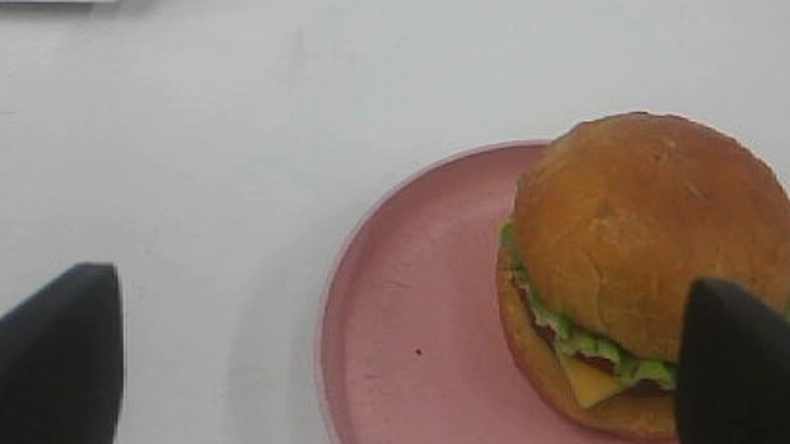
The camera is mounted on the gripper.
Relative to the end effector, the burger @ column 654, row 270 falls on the right.
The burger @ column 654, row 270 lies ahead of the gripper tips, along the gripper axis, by 169 mm.
